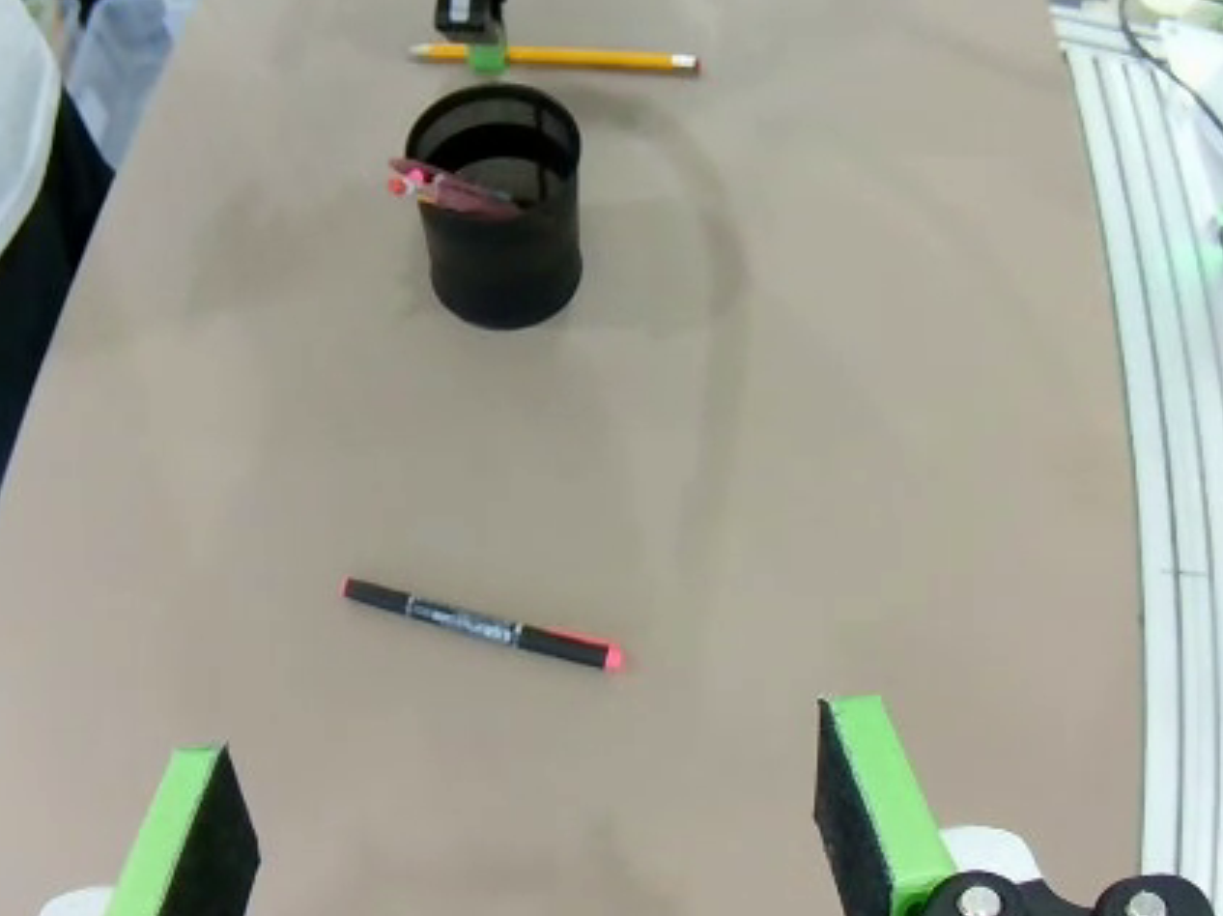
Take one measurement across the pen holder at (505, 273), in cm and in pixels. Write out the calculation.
True size: about 12.5 cm
Edges: (491, 85), (497, 328)
Apparent size = sqrt((497 - 491)^2 + (328 - 85)^2) = 243 px
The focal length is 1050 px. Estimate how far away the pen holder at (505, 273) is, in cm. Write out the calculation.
Depth = focal length * true size / apparent size = 1050 * 12.5 / 243 = 54.0 cm
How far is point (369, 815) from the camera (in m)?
0.46
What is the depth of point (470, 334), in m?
0.55
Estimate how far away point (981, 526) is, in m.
0.49
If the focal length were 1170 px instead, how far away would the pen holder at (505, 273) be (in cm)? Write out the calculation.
Depth = focal length * true size / apparent size = 1170 * 12.5 / 243 = 60.2 cm
